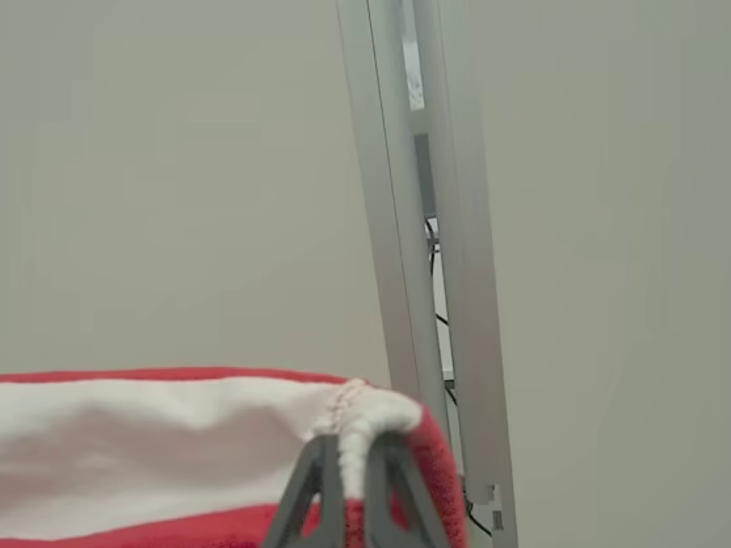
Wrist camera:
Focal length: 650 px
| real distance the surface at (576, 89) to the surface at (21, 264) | 16.5 inches |
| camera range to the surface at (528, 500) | 17.3 inches |
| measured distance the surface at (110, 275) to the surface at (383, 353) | 8.5 inches |
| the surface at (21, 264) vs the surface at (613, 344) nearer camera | The surface at (613, 344) |
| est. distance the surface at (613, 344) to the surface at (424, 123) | 7.3 inches |
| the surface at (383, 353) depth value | 17.6 inches |
